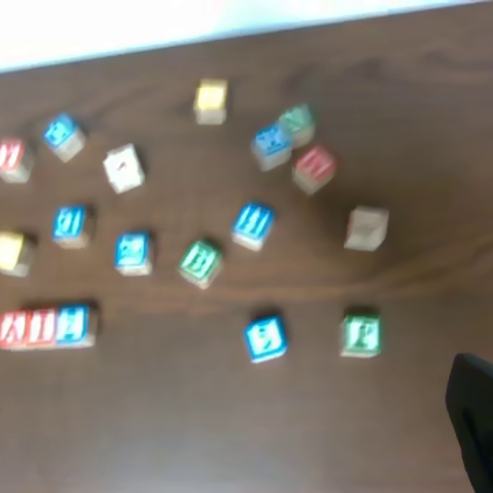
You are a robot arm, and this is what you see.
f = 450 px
Q1. If columns are counted from the image's left edge, is the pale picture cube at (369, 219)'s column number minus the yellow cube at (13, 248)'s positive or negative?
A1. Positive.

Q2. Imagine a barrier running down the right edge of the frame. Which would be nearer to it sideways, the pale picture cube at (369, 219) or the yellow cube at (13, 248)?
A2. The pale picture cube.

